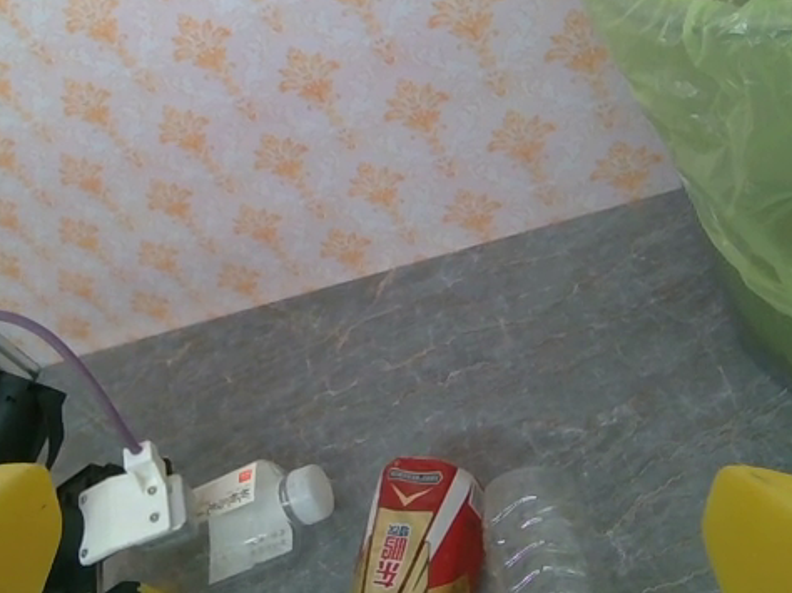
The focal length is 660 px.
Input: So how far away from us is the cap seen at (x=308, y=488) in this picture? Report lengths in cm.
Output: 48.9cm or so.
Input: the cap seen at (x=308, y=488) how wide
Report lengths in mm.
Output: Maybe 33mm.
